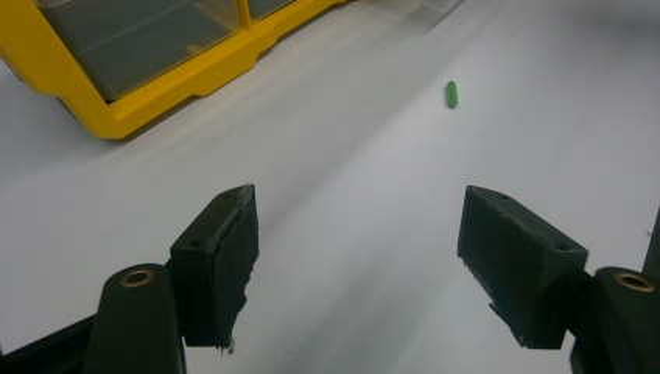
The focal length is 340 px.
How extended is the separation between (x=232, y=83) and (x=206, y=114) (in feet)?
0.122

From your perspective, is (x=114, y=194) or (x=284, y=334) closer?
(x=284, y=334)

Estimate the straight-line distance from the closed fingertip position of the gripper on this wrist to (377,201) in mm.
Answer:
102

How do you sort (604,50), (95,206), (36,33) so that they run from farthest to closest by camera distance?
(604,50) → (95,206) → (36,33)

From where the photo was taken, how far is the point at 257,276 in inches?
7.39

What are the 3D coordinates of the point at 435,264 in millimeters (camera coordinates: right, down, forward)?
(60, 44, 193)

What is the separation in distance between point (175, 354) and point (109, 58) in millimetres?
212

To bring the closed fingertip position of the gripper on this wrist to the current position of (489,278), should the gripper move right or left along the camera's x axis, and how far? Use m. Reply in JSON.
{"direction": "right", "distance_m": 0.032}

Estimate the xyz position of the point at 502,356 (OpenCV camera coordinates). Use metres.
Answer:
(0.086, 0.084, 0.167)

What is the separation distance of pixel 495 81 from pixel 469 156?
0.087m

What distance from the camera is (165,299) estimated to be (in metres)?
0.061

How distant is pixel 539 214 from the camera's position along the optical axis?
210 mm

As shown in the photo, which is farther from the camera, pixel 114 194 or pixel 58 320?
pixel 114 194

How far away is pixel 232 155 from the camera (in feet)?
0.763

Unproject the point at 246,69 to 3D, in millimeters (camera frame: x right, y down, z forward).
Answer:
(-68, -96, 275)

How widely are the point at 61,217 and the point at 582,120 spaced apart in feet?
1.201

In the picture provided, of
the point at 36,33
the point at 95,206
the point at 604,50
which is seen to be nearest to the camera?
the point at 36,33

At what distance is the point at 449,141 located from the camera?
242 millimetres

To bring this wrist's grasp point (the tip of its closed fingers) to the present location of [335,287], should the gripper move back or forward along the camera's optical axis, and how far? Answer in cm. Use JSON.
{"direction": "forward", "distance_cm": 7.1}

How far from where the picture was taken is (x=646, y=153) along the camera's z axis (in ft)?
0.779

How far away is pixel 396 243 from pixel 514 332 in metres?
0.121

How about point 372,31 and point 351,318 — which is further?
point 372,31

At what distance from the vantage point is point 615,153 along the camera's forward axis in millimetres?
237

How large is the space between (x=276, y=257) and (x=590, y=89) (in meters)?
0.283

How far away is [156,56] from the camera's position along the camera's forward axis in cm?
22.5

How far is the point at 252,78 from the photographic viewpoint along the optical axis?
274mm

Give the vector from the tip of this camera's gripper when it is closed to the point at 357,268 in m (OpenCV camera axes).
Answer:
(0.006, 0.038, 0.077)
